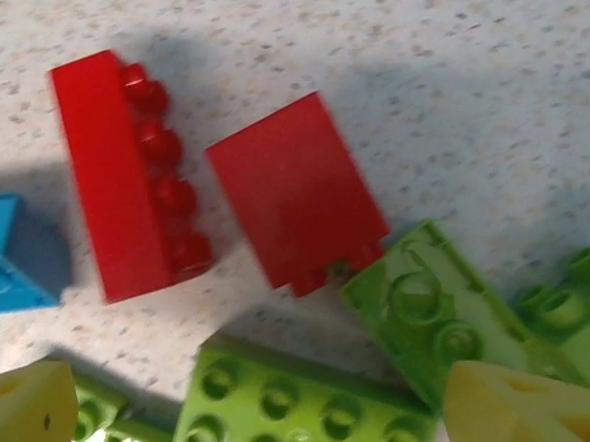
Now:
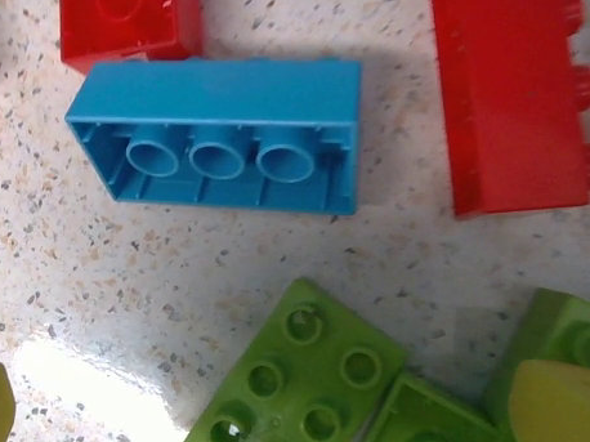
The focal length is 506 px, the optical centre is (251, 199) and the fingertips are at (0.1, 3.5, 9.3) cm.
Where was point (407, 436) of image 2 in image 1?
out of view
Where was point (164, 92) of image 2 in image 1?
out of view
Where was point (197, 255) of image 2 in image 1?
out of view
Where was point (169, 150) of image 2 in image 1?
out of view
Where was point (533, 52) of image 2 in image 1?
[118, 177]
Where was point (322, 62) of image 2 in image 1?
out of view
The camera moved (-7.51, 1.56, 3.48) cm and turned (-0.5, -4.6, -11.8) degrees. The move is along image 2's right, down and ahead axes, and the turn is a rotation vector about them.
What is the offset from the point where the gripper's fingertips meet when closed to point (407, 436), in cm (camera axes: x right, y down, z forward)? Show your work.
Same point in image 1: out of view, so can't triangulate
Depth: about 11.3 cm
Right of the camera = (x - centre x) * depth / focal length = (407 - 251) * 11.3 / 506 = 3.5 cm
Down from the camera = (y - centre y) * depth / focal length = (436 - 199) * 11.3 / 506 = 5.3 cm
Offset = (right, down, depth) - fingertips = (3.5, 5.3, 11.3) - (0.1, 3.5, 9.3) = (3.4, 1.8, 2.0) cm
Would closing now pinch that exact spot? no
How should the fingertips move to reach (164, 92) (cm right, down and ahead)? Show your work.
Same point in image 1: out of view, so can't triangulate
Depth: about 11.0 cm
Right of the camera = (x - centre x) * depth / focal length = (164 - 251) * 11.0 / 506 = -1.9 cm
Down from the camera = (y - centre y) * depth / focal length = (92 - 199) * 11.0 / 506 = -2.3 cm
Offset = (right, down, depth) - fingertips = (-1.9, -2.3, 11.0) - (0.1, 3.5, 9.3) = (-2.0, -5.8, 1.7) cm
Would closing now pinch that exact spot? no
